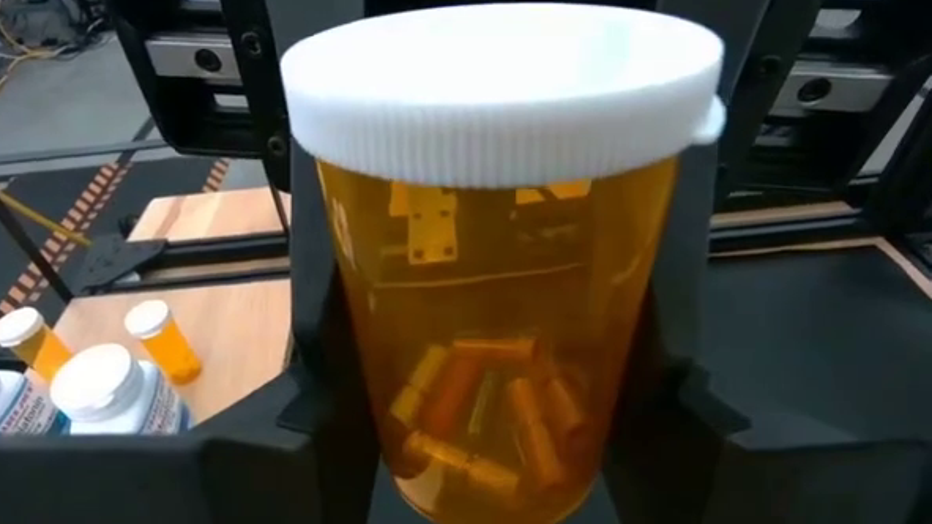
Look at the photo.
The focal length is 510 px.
if the hand moves 10 inches straight ahead, does it still fall short of the broad white cap located at x=149, y=316
No.
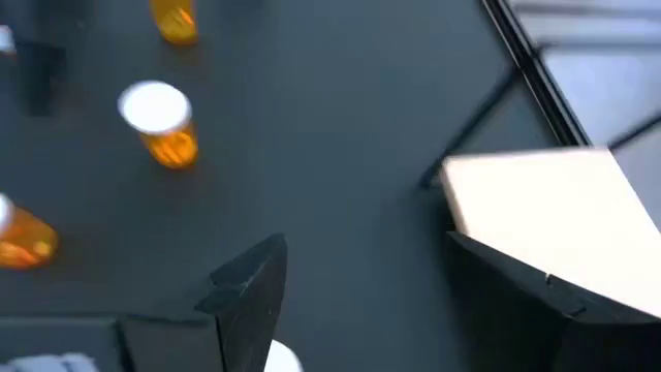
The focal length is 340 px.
if the hand moves 10 inches straight ahead, does it still fall short of the broad white cap located at x=152, y=103
No.
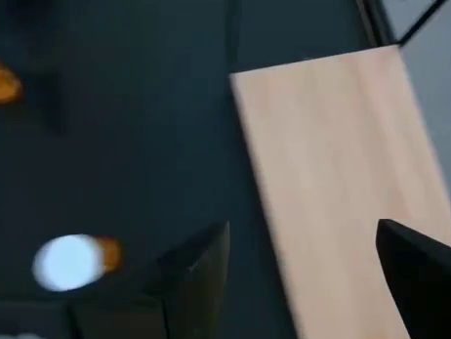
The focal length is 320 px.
if the hand moves 2.1 inches straight ahead, does it still fall short of the white cap located at x=67, y=268
Yes.
